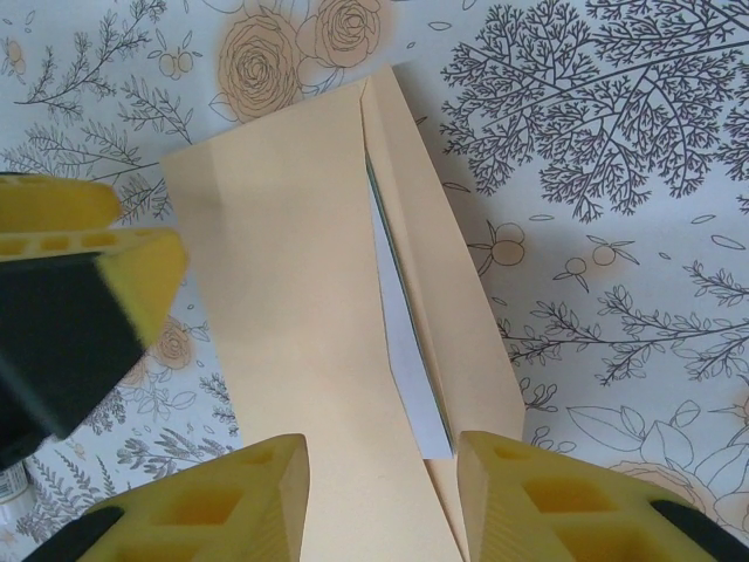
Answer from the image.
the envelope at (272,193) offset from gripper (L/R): Left 44 mm.
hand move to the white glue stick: Left 266 mm; down 224 mm; forward 167 mm.
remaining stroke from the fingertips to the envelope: 119 mm.
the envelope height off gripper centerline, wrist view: Up 24 mm.
